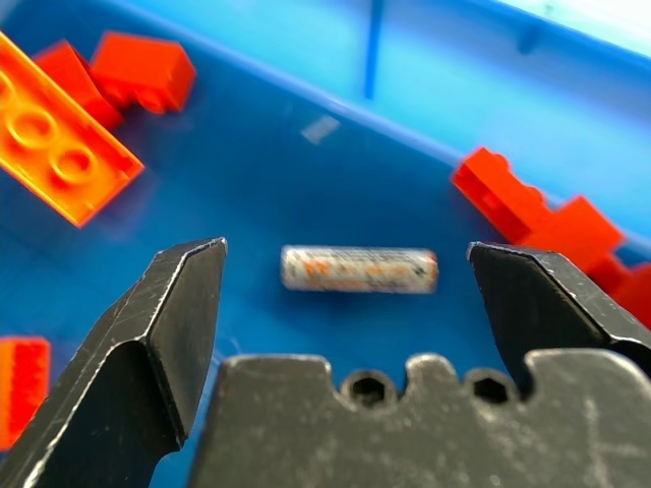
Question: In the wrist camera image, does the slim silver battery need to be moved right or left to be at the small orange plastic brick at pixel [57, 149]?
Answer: left

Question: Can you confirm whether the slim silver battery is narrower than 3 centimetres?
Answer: Yes.

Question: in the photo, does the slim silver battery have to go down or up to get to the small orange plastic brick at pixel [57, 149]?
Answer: up

